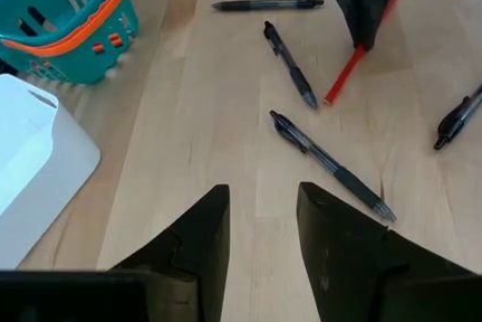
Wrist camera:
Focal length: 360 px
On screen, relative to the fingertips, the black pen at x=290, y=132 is higher.
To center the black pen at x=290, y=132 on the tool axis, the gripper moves 1.9 inches to the right and 1.8 inches down.
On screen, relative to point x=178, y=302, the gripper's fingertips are higher.
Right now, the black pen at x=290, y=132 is 8.5 inches from the gripper tips.
